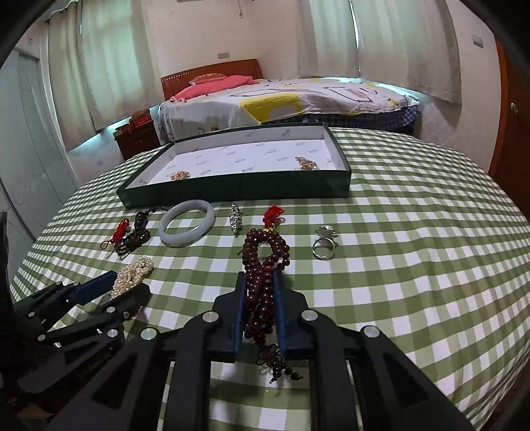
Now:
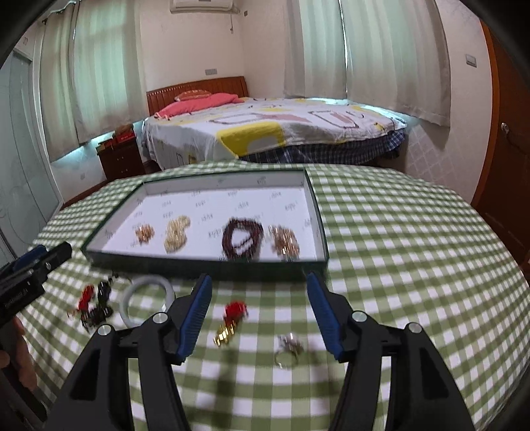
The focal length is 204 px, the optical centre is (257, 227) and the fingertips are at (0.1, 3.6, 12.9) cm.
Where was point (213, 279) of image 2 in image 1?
[250, 198]
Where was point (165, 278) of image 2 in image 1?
[204, 201]
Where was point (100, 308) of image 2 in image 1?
[137, 233]
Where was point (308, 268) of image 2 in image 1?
[333, 179]
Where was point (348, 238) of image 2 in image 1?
[367, 171]
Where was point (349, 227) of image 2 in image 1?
[367, 165]
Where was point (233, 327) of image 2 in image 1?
[272, 228]
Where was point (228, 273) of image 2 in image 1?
[264, 187]
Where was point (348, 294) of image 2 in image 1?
[371, 206]
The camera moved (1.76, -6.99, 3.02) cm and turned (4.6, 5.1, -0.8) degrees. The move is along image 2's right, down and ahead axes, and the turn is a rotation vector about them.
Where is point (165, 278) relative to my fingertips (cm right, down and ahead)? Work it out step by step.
In image 1: (204, 201)
Lens distortion: too large to triangulate
Estimated depth ≈ 19.9 cm
Right of the camera ≈ -10.0 cm
Down from the camera ≈ 5.5 cm
From the fingertips = (right, down, depth) − fingertips = (-10.0, 5.5, 19.9) − (0.1, 3.6, 12.9) = (-10.1, 1.9, 7.0) cm
Would the fingertips close on that exact spot? no
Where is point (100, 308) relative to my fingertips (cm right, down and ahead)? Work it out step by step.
In image 1: (137, 233)
Lens distortion: too large to triangulate
Estimated depth ≈ 16.6 cm
Right of the camera ≈ -17.9 cm
Down from the camera ≈ 9.2 cm
From the fingertips = (right, down, depth) − fingertips = (-17.9, 9.2, 16.6) − (0.1, 3.6, 12.9) = (-18.0, 5.6, 3.7) cm
Would the fingertips close on that exact spot? no
